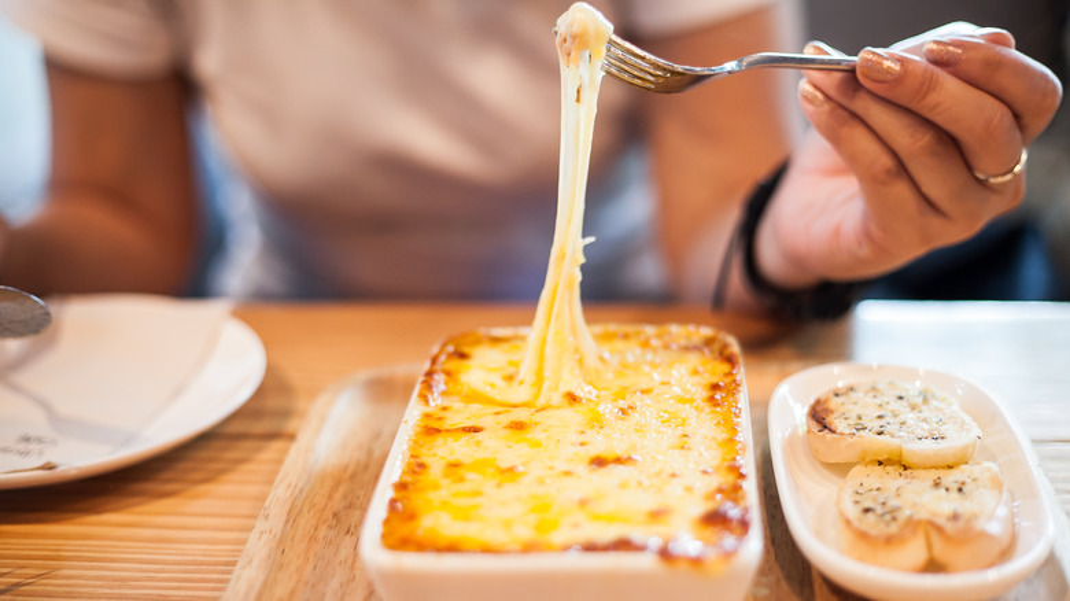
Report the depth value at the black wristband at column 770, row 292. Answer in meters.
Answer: 0.522
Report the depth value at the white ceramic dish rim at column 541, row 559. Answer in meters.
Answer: 0.315
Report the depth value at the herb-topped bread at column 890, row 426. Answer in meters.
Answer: 0.386
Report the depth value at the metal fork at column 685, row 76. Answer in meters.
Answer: 0.396
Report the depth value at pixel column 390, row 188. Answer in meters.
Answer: 0.650
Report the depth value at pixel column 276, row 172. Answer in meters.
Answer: 0.648
